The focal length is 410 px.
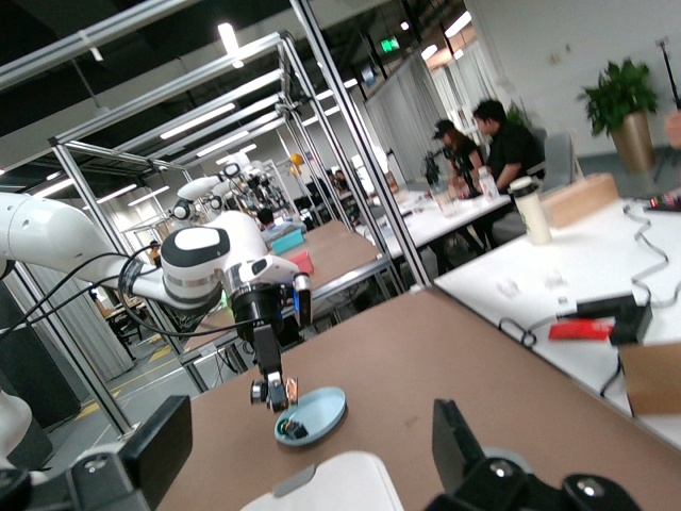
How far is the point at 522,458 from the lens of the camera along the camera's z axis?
61.2 cm

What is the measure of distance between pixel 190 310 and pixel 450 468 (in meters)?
0.70

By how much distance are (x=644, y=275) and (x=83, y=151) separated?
7.664 feet

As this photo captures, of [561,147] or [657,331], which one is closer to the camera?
[657,331]

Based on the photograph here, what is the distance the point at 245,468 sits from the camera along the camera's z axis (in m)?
0.91

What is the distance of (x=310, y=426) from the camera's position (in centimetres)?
92.9

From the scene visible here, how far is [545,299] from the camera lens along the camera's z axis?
1.02 metres

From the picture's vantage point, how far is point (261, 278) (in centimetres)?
65.9

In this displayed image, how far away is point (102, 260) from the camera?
71.7 cm

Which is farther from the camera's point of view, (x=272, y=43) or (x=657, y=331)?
(x=272, y=43)

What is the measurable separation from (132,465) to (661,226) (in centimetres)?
137.1

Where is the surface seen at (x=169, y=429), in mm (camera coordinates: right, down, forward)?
(-56, 56, 132)

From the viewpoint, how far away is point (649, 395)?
1.922 feet

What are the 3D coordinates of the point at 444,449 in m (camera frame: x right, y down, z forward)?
(0.032, 0.062, 0.131)

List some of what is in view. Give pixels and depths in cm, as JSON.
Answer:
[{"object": "blue plate", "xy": [319, 411], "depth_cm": 97.1}, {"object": "small black switch", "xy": [294, 430], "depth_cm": 91.2}]

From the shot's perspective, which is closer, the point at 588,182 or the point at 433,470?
the point at 433,470

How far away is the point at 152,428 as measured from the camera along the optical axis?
0.413ft

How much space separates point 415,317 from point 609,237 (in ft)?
1.99
